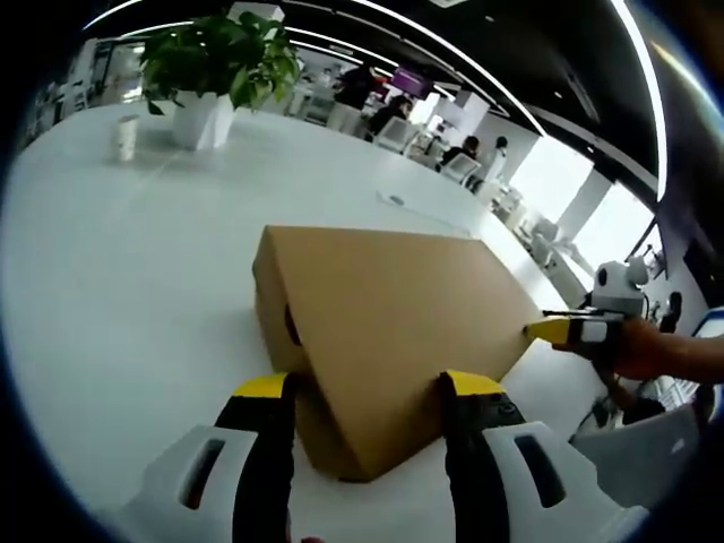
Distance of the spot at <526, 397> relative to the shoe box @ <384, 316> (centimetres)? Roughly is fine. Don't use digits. thirty-one centimetres
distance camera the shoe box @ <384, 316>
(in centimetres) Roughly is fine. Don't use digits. thirteen centimetres
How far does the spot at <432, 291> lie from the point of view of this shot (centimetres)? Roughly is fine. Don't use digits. seventeen centimetres
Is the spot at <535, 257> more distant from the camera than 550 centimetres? no
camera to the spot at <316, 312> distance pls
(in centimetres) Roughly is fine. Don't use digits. twelve centimetres
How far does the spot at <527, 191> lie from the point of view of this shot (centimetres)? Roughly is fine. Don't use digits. four hundred forty-two centimetres
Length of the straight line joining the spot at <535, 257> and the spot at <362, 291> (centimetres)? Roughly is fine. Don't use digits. four hundred ten centimetres
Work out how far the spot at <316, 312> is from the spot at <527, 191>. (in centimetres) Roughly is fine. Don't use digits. five hundred ninety-two centimetres
